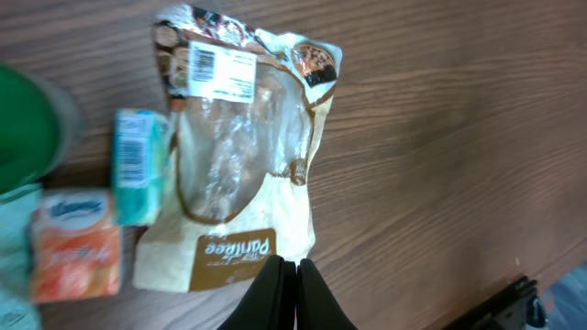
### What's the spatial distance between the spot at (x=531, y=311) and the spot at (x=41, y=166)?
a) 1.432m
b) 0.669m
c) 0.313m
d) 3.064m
b

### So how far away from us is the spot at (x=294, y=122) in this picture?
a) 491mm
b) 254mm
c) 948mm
b

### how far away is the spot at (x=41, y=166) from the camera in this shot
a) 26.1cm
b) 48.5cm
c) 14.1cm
c

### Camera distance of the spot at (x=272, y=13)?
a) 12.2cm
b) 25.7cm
b

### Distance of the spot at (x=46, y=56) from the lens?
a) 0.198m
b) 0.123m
a

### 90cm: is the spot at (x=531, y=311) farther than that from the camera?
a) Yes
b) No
b

